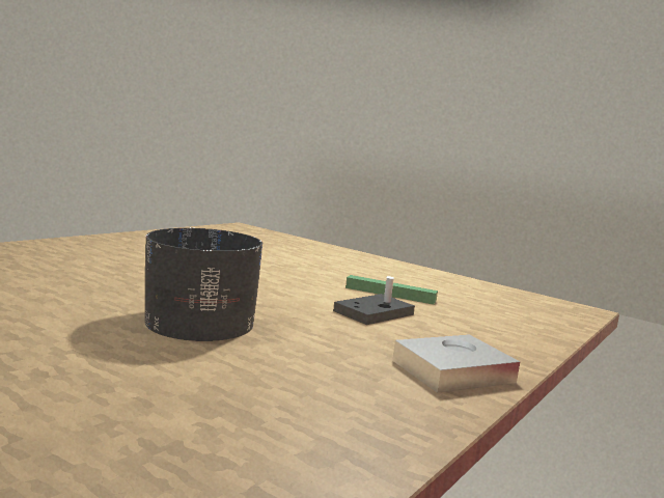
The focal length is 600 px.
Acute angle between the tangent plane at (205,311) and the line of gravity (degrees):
2
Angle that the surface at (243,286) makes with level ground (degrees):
88
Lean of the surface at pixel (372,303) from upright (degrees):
89
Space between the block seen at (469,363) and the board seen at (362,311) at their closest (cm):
13.2
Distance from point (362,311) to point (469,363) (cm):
23.4
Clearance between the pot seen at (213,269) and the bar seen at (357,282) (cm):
26.2
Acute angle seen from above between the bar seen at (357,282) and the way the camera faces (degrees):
72
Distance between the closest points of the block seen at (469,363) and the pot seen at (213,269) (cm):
19.5
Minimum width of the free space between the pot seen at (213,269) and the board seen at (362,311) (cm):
14.3
